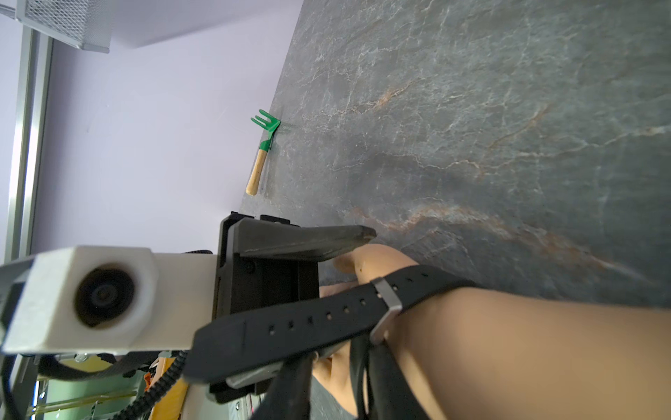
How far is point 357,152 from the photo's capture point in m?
0.231

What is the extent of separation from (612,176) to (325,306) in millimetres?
119

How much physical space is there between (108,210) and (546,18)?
75.3 centimetres

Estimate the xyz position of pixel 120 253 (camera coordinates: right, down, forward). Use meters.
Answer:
(-0.100, 0.021, 0.107)

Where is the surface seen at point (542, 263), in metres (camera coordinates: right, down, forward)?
(0.089, 0.024, 0.102)

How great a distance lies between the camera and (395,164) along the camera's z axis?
186 millimetres

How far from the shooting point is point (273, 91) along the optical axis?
56.9cm

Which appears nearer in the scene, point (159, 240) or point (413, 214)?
point (413, 214)

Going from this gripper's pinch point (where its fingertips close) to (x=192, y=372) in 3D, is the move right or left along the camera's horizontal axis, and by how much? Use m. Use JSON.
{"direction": "left", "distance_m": 0.044}

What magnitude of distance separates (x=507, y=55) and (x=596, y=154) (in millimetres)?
69

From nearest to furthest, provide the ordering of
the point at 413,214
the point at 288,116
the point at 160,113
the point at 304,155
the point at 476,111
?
1. the point at 476,111
2. the point at 413,214
3. the point at 304,155
4. the point at 288,116
5. the point at 160,113

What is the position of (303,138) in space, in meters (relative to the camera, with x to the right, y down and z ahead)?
(-0.051, -0.093, 0.351)

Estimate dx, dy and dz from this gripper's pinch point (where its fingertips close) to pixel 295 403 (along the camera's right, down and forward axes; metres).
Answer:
(-0.011, -0.003, -0.035)

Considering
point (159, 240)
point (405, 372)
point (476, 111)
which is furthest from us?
point (159, 240)

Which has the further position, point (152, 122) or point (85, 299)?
point (152, 122)

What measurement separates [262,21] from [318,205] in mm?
468

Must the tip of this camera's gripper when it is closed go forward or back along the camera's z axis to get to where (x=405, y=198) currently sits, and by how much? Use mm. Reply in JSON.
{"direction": "forward", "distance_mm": 76}

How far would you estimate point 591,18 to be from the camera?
0.104 meters

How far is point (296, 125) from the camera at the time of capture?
1.272 feet

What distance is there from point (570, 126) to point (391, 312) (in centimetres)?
10.9

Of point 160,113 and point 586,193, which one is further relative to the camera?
point 160,113

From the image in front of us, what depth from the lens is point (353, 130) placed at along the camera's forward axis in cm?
24.6

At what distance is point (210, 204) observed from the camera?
0.615 m

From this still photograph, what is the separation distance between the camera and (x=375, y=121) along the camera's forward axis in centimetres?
21.8

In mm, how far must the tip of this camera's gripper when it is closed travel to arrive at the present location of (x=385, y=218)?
104

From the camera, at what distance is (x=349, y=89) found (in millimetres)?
268

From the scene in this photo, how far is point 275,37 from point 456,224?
579 millimetres
